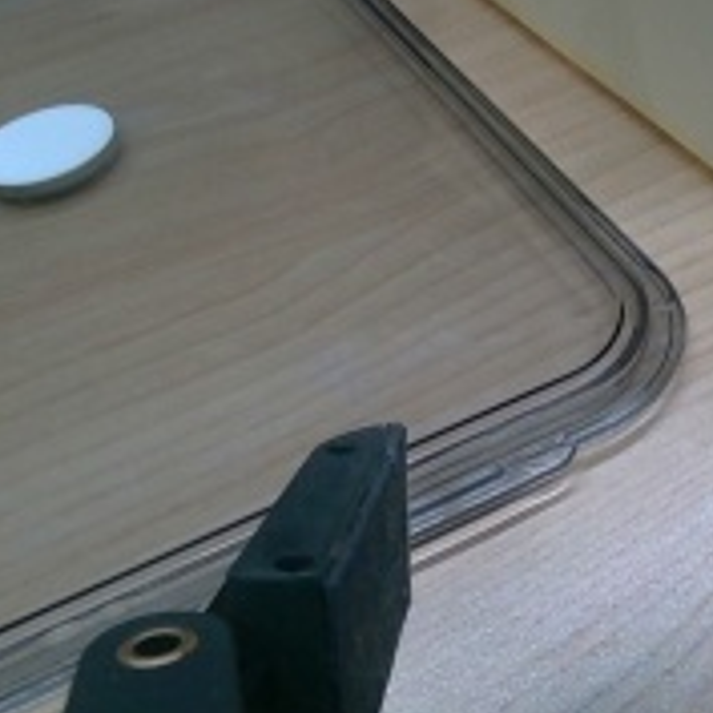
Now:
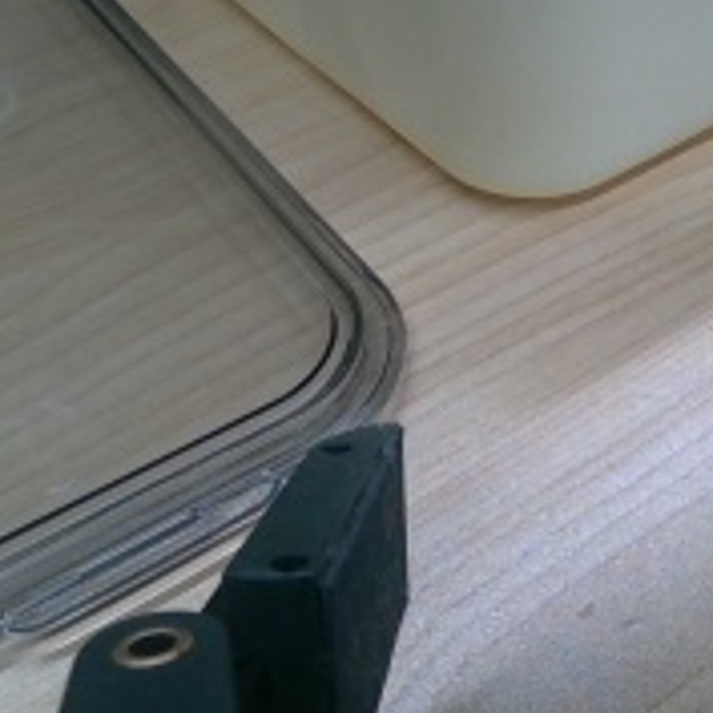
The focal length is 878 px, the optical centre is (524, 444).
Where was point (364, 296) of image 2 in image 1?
[644, 281]
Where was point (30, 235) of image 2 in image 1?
[336, 216]
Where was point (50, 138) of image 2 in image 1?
[347, 132]
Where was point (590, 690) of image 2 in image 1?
out of view
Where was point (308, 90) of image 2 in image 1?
[576, 91]
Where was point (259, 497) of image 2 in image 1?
[557, 460]
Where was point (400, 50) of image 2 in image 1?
[686, 53]
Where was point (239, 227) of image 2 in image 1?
[521, 215]
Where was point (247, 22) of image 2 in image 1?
[516, 28]
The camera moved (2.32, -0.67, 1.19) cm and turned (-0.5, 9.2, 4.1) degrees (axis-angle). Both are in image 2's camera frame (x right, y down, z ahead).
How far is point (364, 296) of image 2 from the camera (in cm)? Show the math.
Match in image 1: (644, 281)
Lens distortion: small
Corrected for the turn = (644, 281) rotated by (0.5, -9.2, -4.1) degrees = (490, 271)
Disparity in x = 490 - 364 = 126 px
Pixels from centre = 490 - 524 = -34 px
Depth = (focal length × move right - pixels from centre × move ahead) / disparity = (878 × 2.32 - (-34) × 1.19) / 126 = (2036.96 - (-40.46)) / 126 = 2077.42 / 126 = 16.5 cm
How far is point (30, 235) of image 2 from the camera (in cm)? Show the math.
Match in image 1: (336, 216)
Lens distortion: small
Corrected for the turn = (336, 216) rotated by (0.5, -9.2, -4.1) degrees = (164, 216)
Disparity in x = 164 - 30 = 134 px
Pixels from centre = 164 - 524 = -360 px
Depth = (focal length × move right - pixels from centre × move ahead) / disparity = (878 × 2.32 - (-360) × 1.19) / 134 = (2036.96 - (-428.4)) / 134 = 2465.36 / 134 = 18.4 cm
